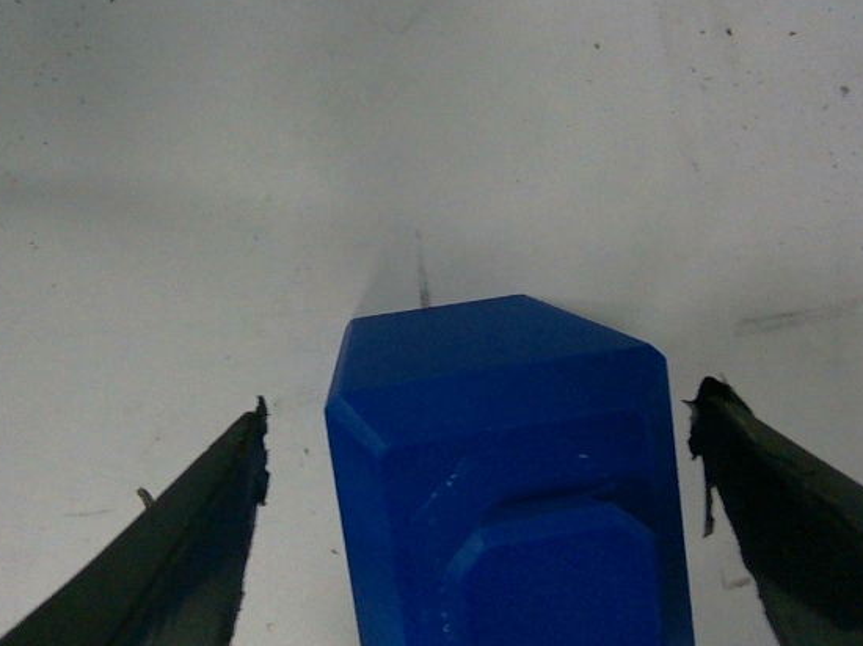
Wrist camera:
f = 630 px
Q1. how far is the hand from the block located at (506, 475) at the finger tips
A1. 0.030m, roughly.

